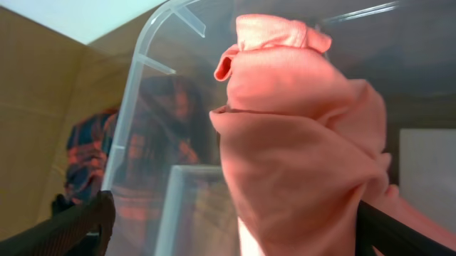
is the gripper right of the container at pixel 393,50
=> No.
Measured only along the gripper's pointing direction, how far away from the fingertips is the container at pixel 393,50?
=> 4.3 inches or so.
